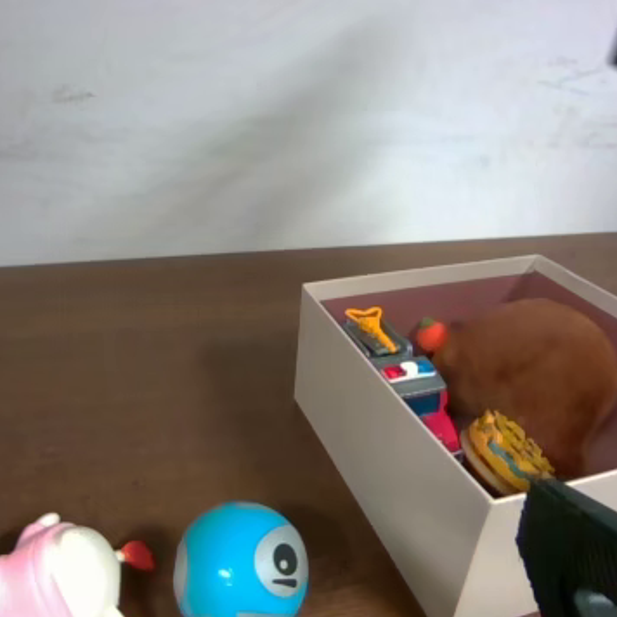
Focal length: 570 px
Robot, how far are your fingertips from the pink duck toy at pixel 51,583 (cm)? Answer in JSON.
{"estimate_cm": 17.4}
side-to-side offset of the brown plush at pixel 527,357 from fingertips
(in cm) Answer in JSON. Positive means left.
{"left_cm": -16.4}
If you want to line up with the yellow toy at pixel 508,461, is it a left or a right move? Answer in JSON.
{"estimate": "right"}
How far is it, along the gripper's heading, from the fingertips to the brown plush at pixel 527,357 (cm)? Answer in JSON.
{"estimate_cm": 22.4}
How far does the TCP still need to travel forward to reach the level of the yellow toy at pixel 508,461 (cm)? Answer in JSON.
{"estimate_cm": 17.2}
